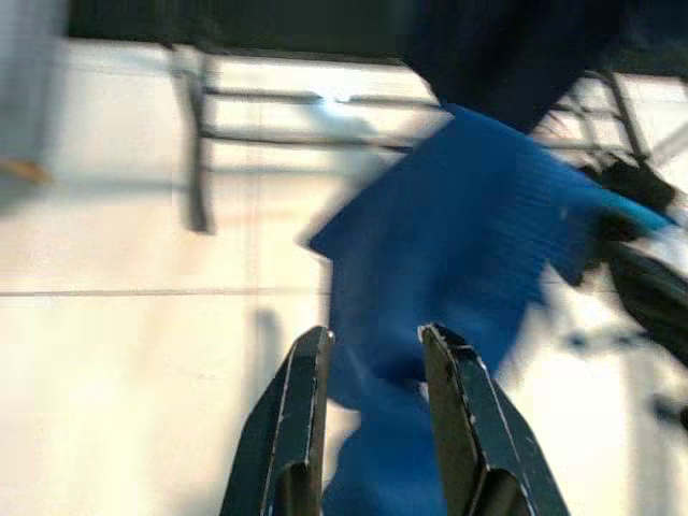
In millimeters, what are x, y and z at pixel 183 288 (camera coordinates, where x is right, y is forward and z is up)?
(-327, 870, -63)

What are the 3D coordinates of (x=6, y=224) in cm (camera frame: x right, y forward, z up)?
(-66.7, 85.0, 6.5)

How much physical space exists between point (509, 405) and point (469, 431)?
1.1cm

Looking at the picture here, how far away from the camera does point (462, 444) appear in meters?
0.078

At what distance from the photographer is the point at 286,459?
0.070m

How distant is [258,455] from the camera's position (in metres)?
0.072

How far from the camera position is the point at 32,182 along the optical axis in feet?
2.889

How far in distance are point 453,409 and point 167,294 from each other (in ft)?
2.836

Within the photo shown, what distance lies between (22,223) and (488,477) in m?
1.034

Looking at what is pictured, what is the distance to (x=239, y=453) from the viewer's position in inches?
2.94

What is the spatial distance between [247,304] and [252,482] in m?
0.841

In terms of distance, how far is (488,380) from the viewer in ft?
0.285

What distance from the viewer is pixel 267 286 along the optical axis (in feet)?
2.969

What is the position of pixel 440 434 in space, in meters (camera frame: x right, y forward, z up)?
(0.019, 0.089, -0.037)

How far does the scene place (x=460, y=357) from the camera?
3.62 inches

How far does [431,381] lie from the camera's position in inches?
3.95
